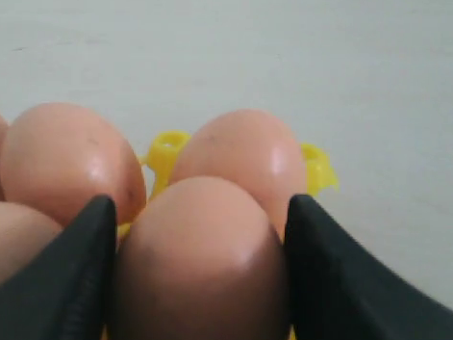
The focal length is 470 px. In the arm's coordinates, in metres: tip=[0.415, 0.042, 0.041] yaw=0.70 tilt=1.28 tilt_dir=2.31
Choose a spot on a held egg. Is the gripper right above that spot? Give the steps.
Held egg: at (199, 278)
Going straight down, the gripper lands at: (203, 230)
Gap right in the picture ≈ 0.001 m
Gap up in the picture ≈ -0.024 m
Picture right, in the arm's axes = (cos(yaw), sin(yaw)) = (cos(0.70), sin(0.70)) = (0.765, 0.644)
Picture up, in the arm's axes = (-sin(yaw), cos(yaw)) = (-0.644, 0.765)
Move = gap right × picture right + gap up × picture up = 0.001 × (0.765, 0.644) + (-0.024) × (-0.644, 0.765) = (0.016, -0.018) m
Target = tip + move = (0.415, 0.042) + (0.016, -0.018) = (0.431, 0.024) m
Distance to move = √(0.016² + (-0.018)²) = 0.024 m
Lined up (within 0.02 m)? 0.024 ≥ 0.02, so no
